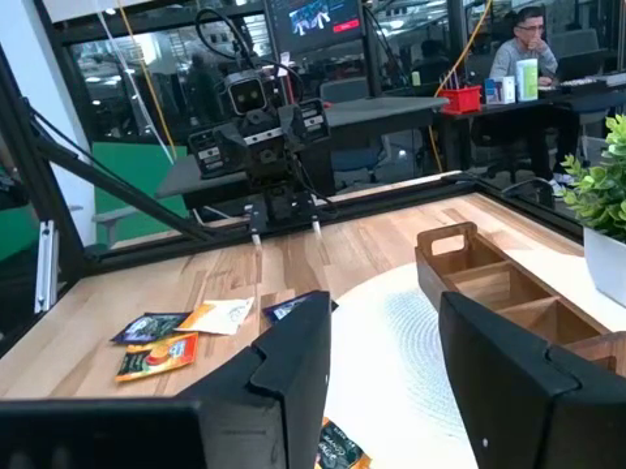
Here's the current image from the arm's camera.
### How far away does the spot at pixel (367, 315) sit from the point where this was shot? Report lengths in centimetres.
45.4

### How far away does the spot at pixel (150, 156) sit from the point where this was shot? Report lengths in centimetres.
313.4

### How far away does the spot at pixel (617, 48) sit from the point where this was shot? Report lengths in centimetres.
286.0

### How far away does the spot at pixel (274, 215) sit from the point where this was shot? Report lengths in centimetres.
76.4

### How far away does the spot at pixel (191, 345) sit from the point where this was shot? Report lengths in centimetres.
46.9

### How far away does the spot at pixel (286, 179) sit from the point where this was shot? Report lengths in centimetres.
74.8

